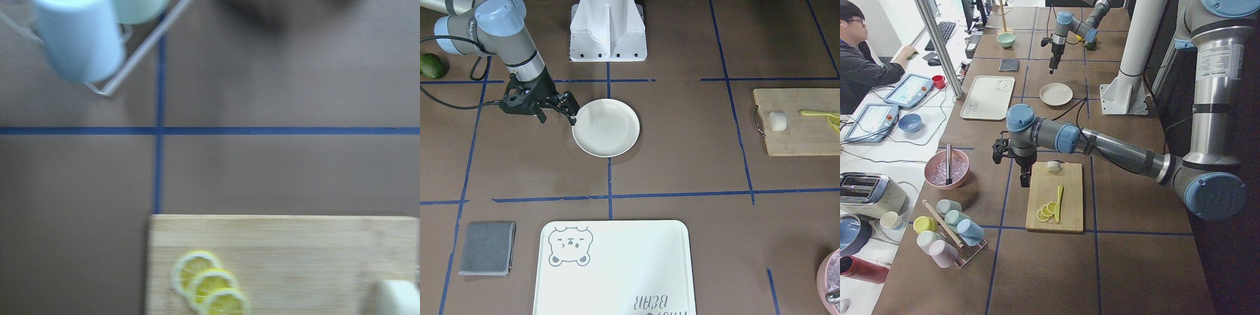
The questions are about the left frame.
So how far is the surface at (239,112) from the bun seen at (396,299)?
Close to 0.28 m.
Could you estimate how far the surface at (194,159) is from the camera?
Looks like 0.39 m.
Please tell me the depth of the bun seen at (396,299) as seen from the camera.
The bun seen at (396,299) sits about 0.34 m away.
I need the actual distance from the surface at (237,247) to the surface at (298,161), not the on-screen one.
0.13 m
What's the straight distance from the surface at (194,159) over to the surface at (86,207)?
About 0.15 m apart.
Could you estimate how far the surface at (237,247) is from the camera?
About 0.38 m from the camera.
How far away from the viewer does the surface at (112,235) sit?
Its depth is about 0.39 m.
